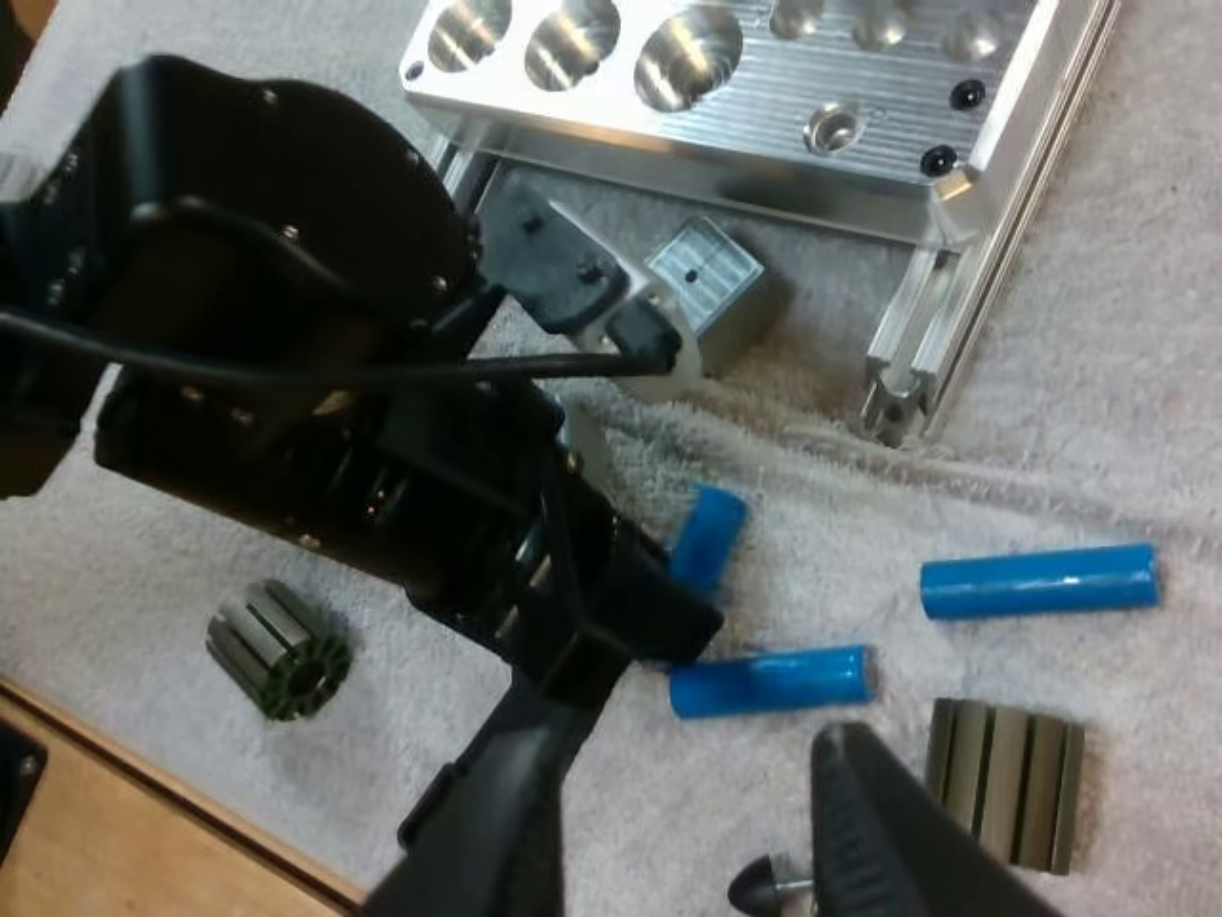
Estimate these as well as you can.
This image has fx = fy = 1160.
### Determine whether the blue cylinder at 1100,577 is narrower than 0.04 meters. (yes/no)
yes

